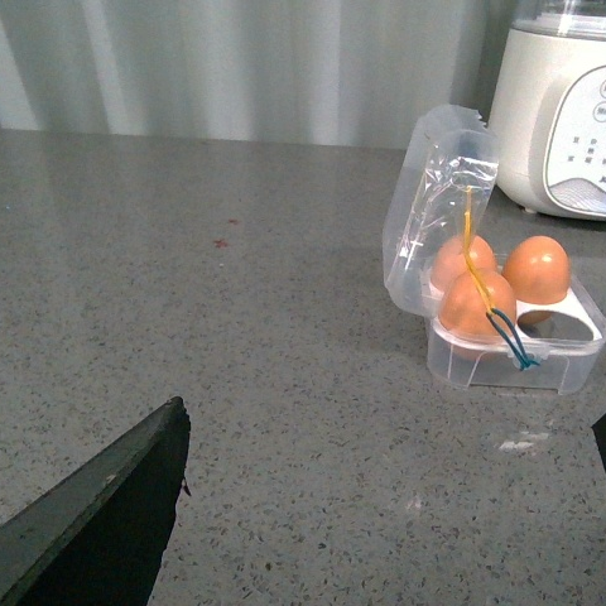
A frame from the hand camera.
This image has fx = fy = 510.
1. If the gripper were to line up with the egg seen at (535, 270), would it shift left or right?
right
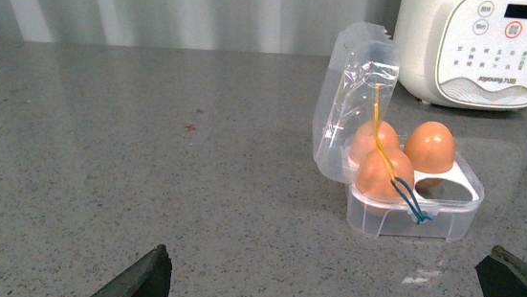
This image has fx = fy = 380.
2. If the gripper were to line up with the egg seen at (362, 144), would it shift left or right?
right
